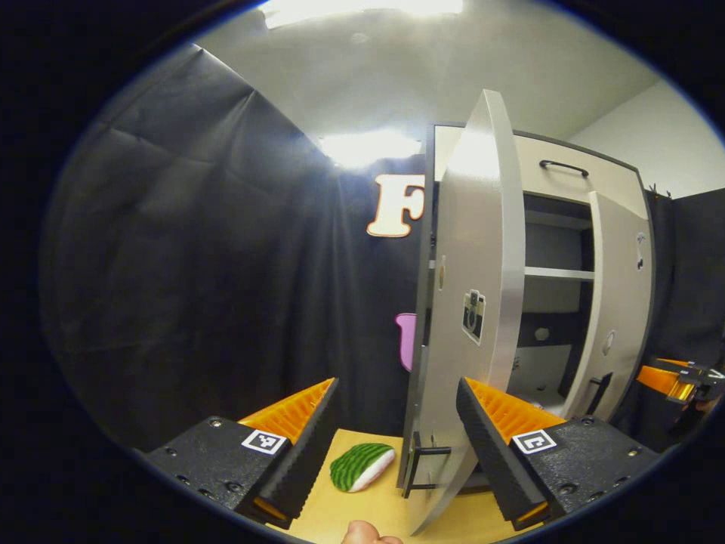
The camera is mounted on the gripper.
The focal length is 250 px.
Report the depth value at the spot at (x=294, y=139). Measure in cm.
Close to 62.5 cm.
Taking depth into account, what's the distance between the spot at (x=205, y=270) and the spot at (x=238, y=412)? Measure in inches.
Approximately 15.2 in.
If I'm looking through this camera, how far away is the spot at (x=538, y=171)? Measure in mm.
It's roughly 319 mm from the lens.
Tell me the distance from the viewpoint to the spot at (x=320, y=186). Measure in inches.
It's roughly 31.1 in from the lens.
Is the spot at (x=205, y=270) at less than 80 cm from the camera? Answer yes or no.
yes
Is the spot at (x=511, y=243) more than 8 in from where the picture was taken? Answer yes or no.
no
